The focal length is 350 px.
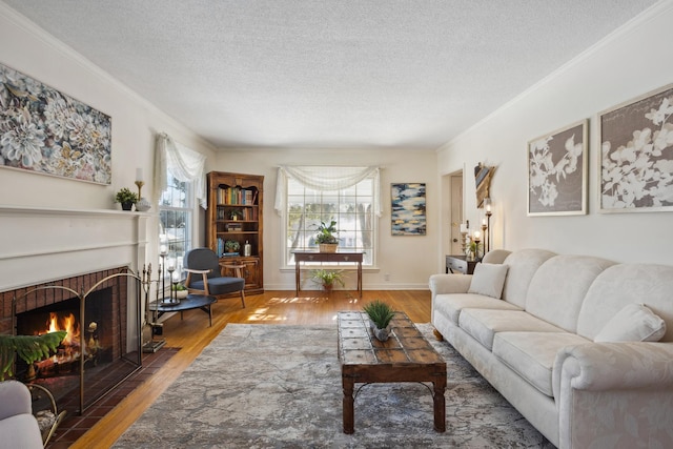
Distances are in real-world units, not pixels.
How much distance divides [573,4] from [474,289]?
2405 millimetres

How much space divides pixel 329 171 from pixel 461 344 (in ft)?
12.6

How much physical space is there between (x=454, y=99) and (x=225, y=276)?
4073mm

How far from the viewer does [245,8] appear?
83.0 inches

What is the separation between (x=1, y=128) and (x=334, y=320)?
344cm

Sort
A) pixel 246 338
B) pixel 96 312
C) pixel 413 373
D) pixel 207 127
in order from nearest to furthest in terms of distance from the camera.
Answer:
pixel 413 373, pixel 96 312, pixel 246 338, pixel 207 127

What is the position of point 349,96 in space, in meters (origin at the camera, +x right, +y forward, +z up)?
(0.13, 3.54, 1.29)

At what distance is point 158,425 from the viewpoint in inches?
81.4

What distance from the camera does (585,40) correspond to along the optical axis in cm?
249

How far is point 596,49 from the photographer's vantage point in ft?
8.45

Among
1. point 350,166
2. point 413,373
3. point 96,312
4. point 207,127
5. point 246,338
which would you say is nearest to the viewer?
point 413,373

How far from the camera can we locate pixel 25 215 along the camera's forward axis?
6.88ft

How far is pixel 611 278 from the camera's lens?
7.39 feet

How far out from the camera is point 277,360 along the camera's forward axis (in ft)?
10.00

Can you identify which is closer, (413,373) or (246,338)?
(413,373)

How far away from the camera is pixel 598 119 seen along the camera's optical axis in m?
2.59

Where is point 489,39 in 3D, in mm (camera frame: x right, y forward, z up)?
(1065, 2449, 1288)

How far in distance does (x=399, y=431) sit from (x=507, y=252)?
8.15ft

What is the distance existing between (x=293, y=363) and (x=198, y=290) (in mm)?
2125

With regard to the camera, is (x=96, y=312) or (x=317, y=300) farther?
(x=317, y=300)

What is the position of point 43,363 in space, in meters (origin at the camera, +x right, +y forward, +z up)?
(-2.07, 2.49, -0.98)

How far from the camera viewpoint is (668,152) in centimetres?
207
